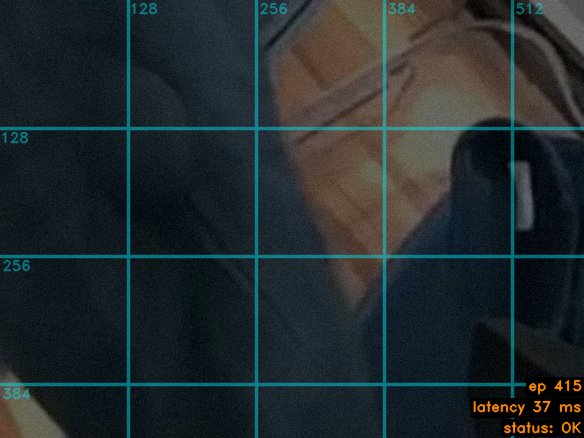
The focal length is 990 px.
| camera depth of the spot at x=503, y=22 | 22.0 inches |
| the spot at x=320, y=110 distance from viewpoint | 21.4 inches |
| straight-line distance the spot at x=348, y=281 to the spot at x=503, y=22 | 6.9 inches |
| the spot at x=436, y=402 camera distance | 17.2 inches |
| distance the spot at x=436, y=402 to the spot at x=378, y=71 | 7.8 inches |
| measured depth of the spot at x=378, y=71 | 21.8 inches |
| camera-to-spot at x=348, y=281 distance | 19.6 inches |
